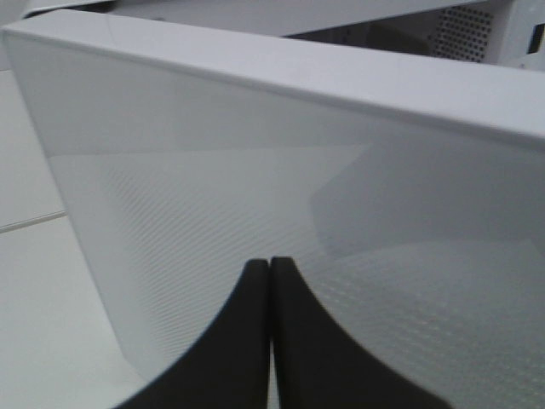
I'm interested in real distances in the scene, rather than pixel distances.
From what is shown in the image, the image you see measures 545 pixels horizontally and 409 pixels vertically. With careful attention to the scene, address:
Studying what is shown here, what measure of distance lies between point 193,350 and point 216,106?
7.7 centimetres

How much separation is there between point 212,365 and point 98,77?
0.121m

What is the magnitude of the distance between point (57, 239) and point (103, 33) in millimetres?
366

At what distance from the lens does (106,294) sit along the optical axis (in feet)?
0.861

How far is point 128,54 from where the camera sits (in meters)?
0.140

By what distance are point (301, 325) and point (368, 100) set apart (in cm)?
5.5

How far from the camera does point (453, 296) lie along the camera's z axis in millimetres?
117

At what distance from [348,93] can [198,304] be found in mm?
138

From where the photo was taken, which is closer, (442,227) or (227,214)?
(442,227)

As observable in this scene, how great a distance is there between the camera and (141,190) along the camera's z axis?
0.178 meters

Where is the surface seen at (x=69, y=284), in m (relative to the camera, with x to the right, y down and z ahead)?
(-0.193, 0.094, 0.406)

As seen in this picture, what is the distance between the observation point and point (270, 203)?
0.138 meters

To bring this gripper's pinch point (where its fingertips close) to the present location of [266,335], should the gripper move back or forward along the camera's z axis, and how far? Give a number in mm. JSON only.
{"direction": "back", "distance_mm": 29}

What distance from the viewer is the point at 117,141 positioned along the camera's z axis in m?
0.169

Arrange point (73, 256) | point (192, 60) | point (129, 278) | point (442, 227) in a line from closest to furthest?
point (442, 227) → point (192, 60) → point (129, 278) → point (73, 256)

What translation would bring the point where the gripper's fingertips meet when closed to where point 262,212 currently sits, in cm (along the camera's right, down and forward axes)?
(-0.3, -2.3, 2.2)

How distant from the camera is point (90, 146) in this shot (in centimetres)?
18.2

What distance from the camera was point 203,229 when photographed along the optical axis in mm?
168

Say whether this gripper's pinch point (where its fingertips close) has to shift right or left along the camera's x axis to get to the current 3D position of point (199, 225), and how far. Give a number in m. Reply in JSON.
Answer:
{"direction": "left", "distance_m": 0.028}

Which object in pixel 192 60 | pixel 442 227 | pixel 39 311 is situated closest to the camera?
pixel 442 227

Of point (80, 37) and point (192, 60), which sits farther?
point (80, 37)

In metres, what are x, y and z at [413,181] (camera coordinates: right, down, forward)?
(0.036, -0.001, 0.106)

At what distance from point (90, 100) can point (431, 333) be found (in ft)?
0.479

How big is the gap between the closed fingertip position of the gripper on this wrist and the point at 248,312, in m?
0.033

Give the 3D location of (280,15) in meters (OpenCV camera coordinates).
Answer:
(0.005, -0.092, 0.228)

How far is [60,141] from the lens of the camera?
194 mm

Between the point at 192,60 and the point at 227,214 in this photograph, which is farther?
the point at 227,214
